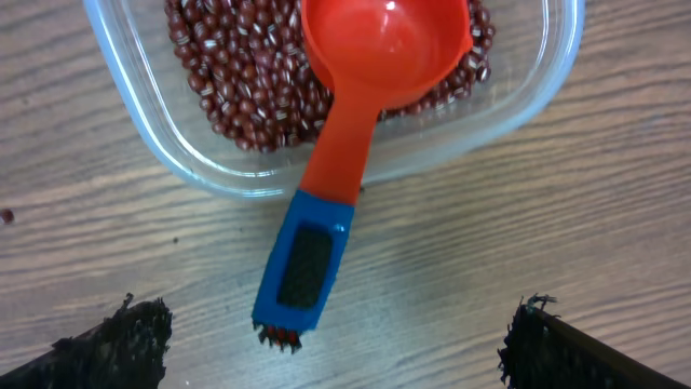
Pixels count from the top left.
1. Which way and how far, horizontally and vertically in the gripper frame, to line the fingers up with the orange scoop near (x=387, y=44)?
Right: 0.7 in, up: 2.6 in
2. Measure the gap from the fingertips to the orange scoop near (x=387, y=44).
4.6 in
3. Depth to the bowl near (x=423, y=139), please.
5.2 in
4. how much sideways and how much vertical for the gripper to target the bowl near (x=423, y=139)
Right: 1.2 in, up: 1.4 in
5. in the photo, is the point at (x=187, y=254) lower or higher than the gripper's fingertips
Higher
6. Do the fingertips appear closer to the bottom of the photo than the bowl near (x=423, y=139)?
Yes
